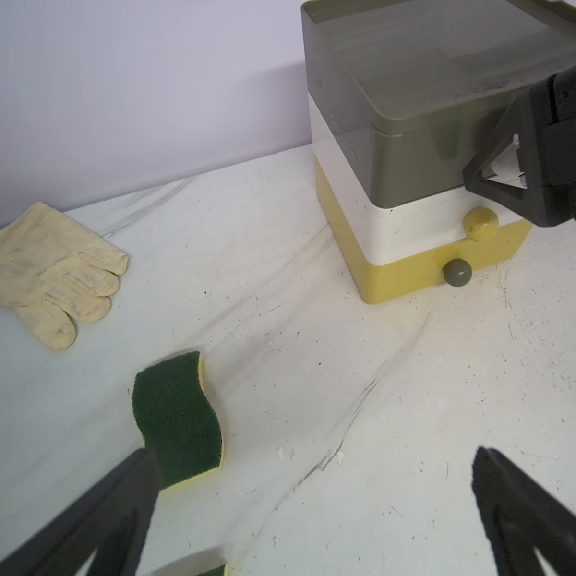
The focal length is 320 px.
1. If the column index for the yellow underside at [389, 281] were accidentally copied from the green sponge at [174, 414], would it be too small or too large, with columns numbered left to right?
too small
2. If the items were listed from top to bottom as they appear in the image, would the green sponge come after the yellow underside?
yes
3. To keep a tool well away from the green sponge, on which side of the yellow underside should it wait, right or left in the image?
right
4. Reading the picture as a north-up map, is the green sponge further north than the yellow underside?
no
